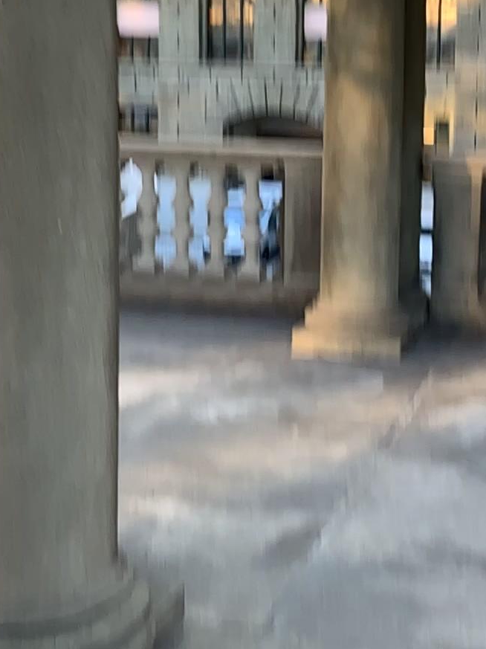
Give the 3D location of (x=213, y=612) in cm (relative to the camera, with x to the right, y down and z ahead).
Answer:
(-7, 73, 312)

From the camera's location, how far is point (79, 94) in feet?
8.55

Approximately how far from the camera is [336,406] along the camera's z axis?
195 inches

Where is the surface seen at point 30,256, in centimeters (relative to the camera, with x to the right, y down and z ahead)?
(-47, -15, 264)

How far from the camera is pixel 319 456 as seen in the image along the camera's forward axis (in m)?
4.24

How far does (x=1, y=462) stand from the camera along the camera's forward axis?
2.72 metres

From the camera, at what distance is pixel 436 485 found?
3.95 m

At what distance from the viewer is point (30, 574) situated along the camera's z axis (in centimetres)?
280

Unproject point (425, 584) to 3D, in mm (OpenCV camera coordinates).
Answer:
(494, 700, 3261)

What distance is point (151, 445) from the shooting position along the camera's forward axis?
427 centimetres

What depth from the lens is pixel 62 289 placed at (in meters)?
2.69

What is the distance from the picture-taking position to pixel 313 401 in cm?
502
